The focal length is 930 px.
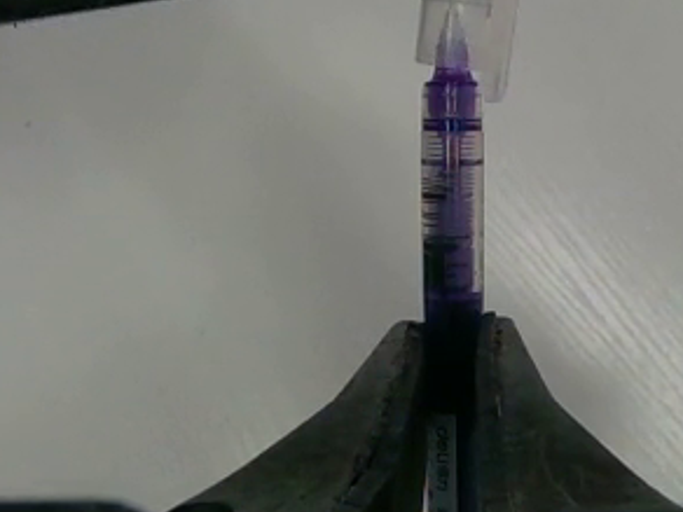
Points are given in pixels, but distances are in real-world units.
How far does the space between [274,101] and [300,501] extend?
0.32m

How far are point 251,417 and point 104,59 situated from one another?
0.586 ft

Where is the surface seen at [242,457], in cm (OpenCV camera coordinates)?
(-3.4, 7.1, 34.2)

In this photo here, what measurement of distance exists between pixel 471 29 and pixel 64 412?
0.28 metres

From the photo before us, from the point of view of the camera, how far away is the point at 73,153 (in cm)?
41.2

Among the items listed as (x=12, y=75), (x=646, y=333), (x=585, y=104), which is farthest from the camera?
(x=12, y=75)

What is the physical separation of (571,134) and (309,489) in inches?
10.77

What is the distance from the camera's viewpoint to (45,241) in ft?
1.32

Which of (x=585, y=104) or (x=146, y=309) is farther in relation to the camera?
(x=146, y=309)

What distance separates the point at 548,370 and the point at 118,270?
0.18 m

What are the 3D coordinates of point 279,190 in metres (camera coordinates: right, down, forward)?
(-0.023, -0.026, 0.371)

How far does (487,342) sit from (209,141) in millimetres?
277

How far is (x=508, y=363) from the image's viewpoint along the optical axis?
120 mm

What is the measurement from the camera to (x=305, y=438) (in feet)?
0.33

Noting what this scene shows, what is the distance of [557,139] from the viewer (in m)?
0.34

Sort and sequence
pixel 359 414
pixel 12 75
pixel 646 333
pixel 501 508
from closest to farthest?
pixel 501 508 → pixel 359 414 → pixel 646 333 → pixel 12 75

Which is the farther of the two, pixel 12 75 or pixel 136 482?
pixel 12 75

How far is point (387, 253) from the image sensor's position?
34.6 centimetres

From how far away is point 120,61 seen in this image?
0.42 meters

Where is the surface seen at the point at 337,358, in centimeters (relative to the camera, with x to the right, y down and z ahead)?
(0.0, 3.7, 34.0)

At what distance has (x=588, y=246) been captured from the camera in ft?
1.05

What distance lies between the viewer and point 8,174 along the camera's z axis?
16.54 inches
